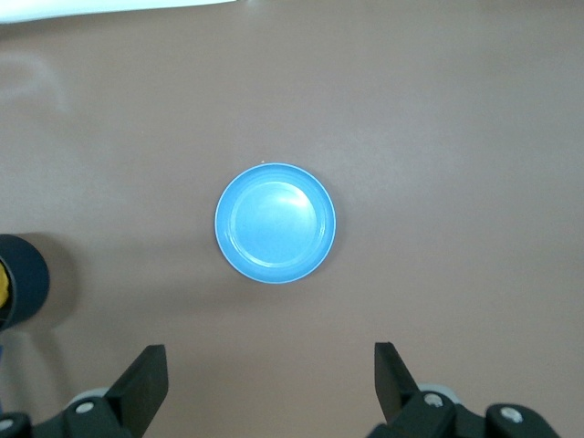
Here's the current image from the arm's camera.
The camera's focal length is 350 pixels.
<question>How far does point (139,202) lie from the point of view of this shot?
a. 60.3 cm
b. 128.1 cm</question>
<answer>a</answer>
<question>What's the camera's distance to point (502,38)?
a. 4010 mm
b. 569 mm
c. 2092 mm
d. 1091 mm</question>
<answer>b</answer>
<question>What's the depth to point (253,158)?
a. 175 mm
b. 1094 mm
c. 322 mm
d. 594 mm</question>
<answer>d</answer>
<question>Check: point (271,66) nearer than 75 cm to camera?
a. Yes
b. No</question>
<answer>a</answer>
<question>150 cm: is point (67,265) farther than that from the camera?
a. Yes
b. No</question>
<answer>b</answer>
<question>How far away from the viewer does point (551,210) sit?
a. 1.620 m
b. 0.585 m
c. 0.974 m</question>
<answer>b</answer>
